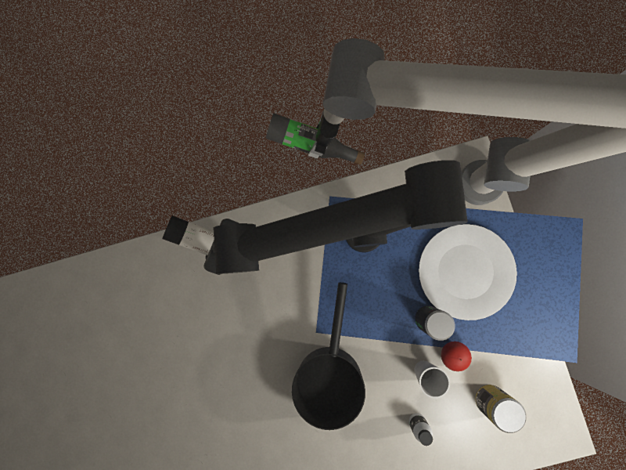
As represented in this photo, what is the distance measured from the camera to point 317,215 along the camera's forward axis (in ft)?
1.935

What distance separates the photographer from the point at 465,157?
100.9 cm

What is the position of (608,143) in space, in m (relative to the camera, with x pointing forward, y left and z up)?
(0.580, -0.445, 0.137)

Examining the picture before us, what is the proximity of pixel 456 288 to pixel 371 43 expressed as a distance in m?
0.639

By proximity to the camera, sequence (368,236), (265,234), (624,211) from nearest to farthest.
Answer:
(265,234) < (368,236) < (624,211)

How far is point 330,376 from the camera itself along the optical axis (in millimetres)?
975

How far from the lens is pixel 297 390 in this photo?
0.954 metres

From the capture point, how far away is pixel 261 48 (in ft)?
5.910

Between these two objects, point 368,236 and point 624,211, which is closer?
point 368,236

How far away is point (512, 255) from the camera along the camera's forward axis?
961mm

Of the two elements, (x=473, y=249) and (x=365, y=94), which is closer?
(x=365, y=94)

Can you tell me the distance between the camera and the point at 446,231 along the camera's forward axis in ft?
3.209

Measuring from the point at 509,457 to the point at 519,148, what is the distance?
28.90 inches

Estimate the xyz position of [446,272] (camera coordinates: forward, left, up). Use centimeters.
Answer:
(98.0, -34.0, -9.7)

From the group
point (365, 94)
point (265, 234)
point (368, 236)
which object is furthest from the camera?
point (368, 236)

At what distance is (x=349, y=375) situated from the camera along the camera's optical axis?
97.2 centimetres

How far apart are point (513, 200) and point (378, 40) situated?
0.944 m

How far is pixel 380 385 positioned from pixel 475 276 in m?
0.364

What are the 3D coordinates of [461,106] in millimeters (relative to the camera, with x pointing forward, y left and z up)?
(560, -216, 187)

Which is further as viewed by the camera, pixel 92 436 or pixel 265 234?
pixel 92 436

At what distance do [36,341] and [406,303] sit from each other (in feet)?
3.259

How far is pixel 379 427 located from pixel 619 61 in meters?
1.857

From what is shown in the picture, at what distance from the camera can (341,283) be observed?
0.877m
